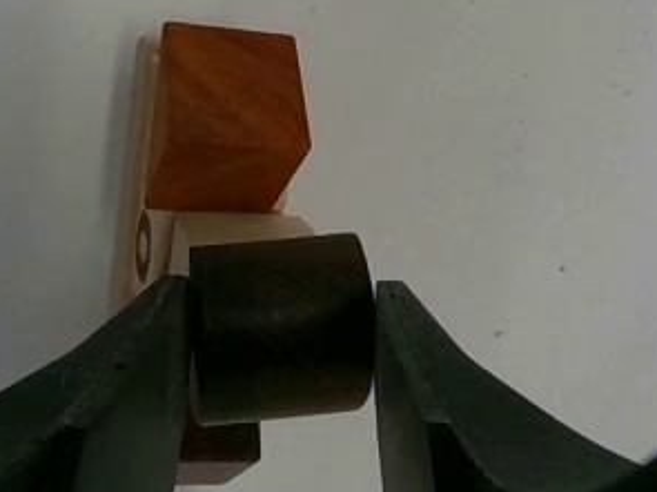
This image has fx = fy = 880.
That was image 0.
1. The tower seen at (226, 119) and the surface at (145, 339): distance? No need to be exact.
7 cm
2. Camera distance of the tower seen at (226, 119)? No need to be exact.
17 cm
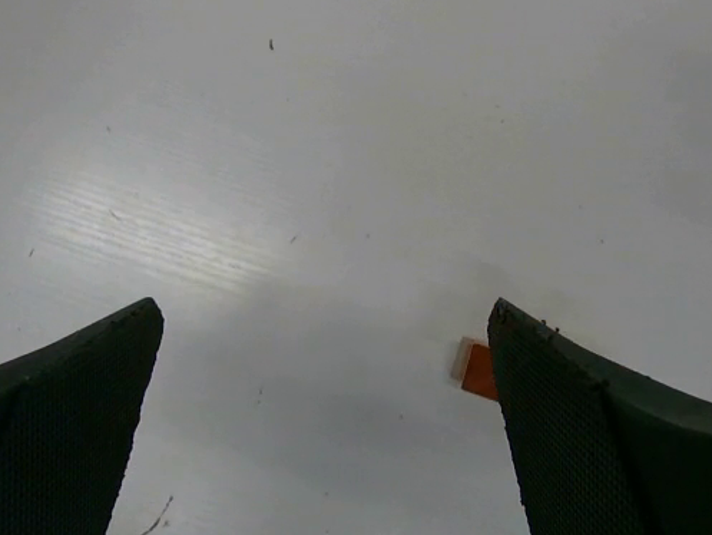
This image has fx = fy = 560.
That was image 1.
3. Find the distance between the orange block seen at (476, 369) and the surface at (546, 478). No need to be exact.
24 cm
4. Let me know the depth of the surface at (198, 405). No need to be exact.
36 cm
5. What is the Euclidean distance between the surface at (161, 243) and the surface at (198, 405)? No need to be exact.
11 cm
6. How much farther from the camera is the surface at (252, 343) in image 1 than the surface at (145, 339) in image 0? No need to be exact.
26 cm
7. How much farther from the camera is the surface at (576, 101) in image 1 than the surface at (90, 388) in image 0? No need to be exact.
33 cm
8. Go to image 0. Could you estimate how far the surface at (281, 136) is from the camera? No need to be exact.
18 cm
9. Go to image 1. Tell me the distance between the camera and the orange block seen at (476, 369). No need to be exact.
34 cm
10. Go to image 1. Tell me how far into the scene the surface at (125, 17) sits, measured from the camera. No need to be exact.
37 cm
